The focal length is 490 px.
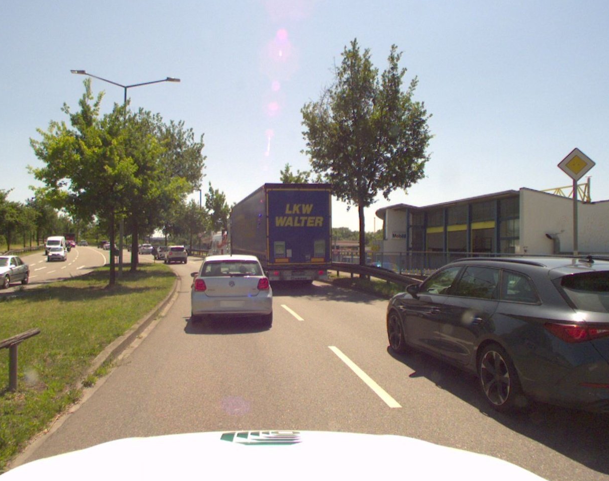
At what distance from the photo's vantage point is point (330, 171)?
21.7 m

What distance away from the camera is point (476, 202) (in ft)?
124

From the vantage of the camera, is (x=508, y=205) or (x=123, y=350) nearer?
(x=123, y=350)

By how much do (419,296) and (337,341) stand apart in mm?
1955

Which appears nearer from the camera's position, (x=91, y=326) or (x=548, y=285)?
(x=548, y=285)

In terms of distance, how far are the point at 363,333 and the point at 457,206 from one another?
33281mm

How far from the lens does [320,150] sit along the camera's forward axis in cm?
2123

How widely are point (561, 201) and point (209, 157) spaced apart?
23.1 m

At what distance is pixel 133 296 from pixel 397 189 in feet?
36.5

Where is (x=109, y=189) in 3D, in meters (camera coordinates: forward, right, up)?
(17.96, -7.49, 1.92)

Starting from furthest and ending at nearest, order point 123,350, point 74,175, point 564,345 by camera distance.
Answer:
point 74,175 > point 123,350 > point 564,345

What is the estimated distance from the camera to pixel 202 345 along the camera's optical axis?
777 centimetres

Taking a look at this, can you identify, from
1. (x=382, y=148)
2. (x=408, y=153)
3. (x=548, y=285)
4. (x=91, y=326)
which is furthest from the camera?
(x=382, y=148)

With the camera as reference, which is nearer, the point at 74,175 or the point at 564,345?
the point at 564,345

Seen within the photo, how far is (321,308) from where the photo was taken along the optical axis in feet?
41.8

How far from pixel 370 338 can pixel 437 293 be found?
95.3 inches

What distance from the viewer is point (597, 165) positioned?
8.78 metres

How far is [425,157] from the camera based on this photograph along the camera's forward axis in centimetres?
2001

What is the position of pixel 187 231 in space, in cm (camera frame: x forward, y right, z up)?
(6790, -1694, 121)

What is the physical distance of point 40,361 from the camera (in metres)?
5.72

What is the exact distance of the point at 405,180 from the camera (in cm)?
1947

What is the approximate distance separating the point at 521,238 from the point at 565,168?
26242 mm

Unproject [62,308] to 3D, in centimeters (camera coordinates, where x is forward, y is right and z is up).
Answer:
(1155, -608, -166)
